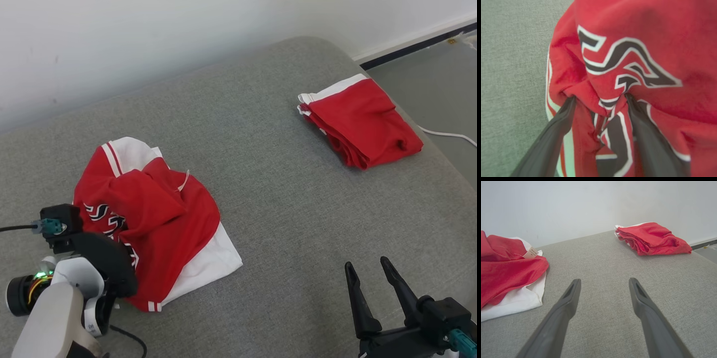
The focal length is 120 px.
- What is the depth value of the folded garment seen at (651,239)? Round it. Say it as you would aloud.
- Twenty-eight centimetres
- Estimate the camera's range to the surface at (606,248). Round it. Say it as you would aloud.
- Thirty-six centimetres
- Depth reading at the surface at (558,267)? Round it. Say it as you would aloud.
- Thirty-one centimetres
- If I'm looking through this camera, how far away is the surface at (690,250)? Round it. Say it as you would aloud.
- Twenty-nine centimetres
- Depth of the surface at (680,262) from the viewer? Round it. Say it as you would aloud.
- Twenty-six centimetres
- What's the depth of the surface at (509,255) in this frame? Round it. Say it as you would aloud.
- Twenty-five centimetres
- Which one is closer to the lens, the surface at (645,223) or the surface at (698,190), in this image?
- The surface at (645,223)
